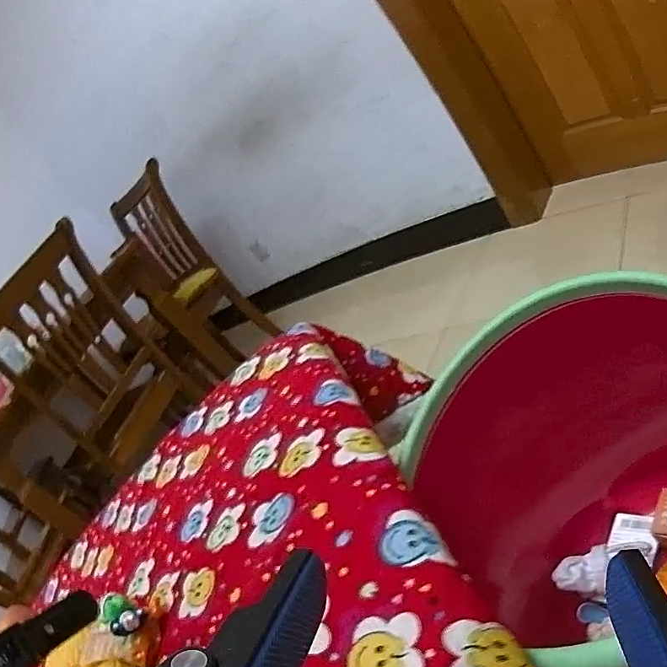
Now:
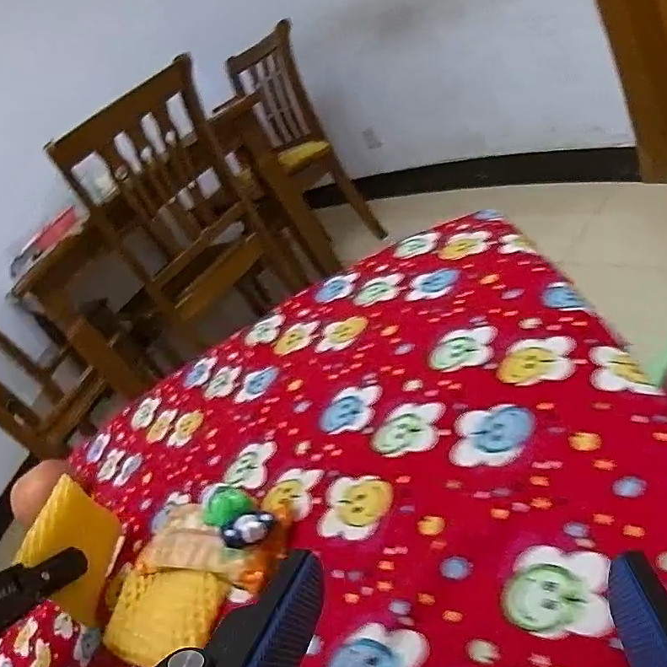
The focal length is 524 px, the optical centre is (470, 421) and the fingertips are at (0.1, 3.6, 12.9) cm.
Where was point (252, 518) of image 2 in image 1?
[129, 613]
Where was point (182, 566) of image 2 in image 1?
[100, 659]
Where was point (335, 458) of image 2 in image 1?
[187, 560]
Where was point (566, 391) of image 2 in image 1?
[314, 474]
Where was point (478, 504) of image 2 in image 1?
[257, 573]
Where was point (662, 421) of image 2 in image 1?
[372, 480]
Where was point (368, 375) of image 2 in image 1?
[207, 492]
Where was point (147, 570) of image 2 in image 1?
out of view
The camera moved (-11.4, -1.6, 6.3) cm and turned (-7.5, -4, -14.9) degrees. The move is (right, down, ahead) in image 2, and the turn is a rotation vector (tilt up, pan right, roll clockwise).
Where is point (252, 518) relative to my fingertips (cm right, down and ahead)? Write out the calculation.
Same point in image 1: (129, 613)
Lens distortion: too large to triangulate
Depth by eye ≈ 22.2 cm
Right of the camera ≈ -10.0 cm
Down from the camera ≈ 4.4 cm
Offset = (right, down, depth) - fingertips = (-10.0, 4.4, 22.2) - (0.1, 3.6, 12.9) = (-10.1, 0.8, 9.3) cm
If I closed now, would that point be between the fingertips? no
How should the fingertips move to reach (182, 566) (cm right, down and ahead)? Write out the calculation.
Same point in image 1: (100, 659)
Lens distortion: too large to triangulate
Depth by eye ≈ 23.2 cm
Right of the camera ≈ -14.8 cm
Down from the camera ≈ 7.4 cm
Offset = (right, down, depth) - fingertips = (-14.8, 7.4, 23.2) - (0.1, 3.6, 12.9) = (-14.9, 3.8, 10.3) cm
If I closed now, would that point be between the fingertips? no
